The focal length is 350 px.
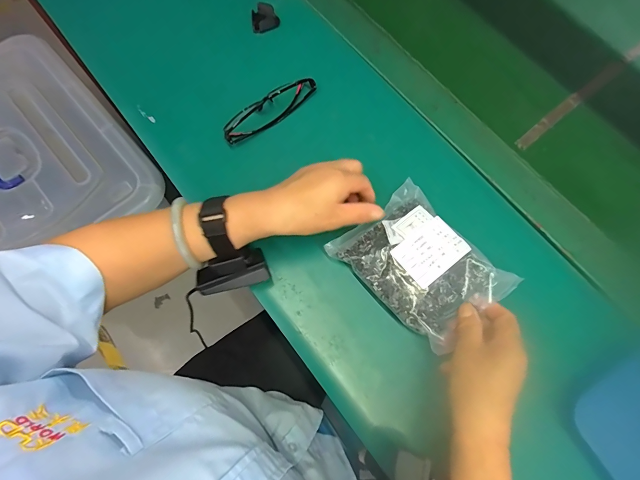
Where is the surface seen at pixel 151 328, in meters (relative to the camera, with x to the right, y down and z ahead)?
(-0.535, 0.283, 1.117)

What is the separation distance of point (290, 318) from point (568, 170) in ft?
1.320

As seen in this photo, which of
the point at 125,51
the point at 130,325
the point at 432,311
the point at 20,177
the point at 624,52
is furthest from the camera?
the point at 130,325

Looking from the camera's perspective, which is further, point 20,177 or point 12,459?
point 20,177

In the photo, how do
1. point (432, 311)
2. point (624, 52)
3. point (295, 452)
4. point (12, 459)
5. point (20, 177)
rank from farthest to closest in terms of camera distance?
point (20, 177) → point (624, 52) → point (295, 452) → point (432, 311) → point (12, 459)

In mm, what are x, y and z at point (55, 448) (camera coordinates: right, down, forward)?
(-137, 108, 182)

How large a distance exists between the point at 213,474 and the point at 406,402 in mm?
199

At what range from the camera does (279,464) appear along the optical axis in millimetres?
277

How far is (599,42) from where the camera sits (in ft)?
1.694

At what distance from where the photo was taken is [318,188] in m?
0.333

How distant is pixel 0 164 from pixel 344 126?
0.794m

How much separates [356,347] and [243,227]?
17.1cm

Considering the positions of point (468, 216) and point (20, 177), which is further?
point (20, 177)

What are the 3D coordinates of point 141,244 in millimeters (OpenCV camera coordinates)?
(-159, 4, 312)

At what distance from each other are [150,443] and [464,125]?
1.533 ft

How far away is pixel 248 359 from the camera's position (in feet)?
1.734

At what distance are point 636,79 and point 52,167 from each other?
3.864 feet

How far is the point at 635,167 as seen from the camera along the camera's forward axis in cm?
45.0

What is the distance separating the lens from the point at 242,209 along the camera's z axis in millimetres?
324

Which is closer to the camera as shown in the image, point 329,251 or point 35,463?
point 35,463

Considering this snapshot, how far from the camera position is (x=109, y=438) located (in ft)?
0.655

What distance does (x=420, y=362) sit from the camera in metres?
0.364

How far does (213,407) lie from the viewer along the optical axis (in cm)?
26.9
